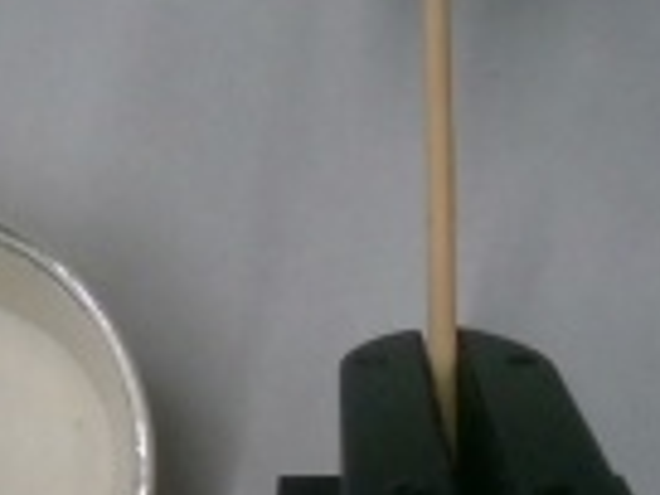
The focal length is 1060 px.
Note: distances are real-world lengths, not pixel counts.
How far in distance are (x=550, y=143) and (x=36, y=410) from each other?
74mm

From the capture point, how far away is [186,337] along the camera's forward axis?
0.446 feet

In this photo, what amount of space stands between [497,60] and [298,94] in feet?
0.086

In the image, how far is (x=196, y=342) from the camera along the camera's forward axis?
13.6 cm

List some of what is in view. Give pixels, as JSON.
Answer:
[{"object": "thin wooden skewer", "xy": [439, 89]}]

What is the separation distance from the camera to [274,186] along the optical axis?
0.456 feet

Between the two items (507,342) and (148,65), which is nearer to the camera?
(507,342)

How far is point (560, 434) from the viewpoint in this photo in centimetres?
8.0

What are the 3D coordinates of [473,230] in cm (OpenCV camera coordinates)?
(1.8, -0.2, 13.5)

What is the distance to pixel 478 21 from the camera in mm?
141

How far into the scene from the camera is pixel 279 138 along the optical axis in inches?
5.53

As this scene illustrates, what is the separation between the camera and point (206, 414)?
0.437 feet

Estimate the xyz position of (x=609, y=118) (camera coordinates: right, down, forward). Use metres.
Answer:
(0.035, -0.016, 0.137)

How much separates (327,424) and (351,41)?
0.050m

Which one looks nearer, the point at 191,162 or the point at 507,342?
the point at 507,342

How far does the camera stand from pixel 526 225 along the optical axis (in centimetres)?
13.5

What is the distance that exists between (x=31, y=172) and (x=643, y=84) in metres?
0.081
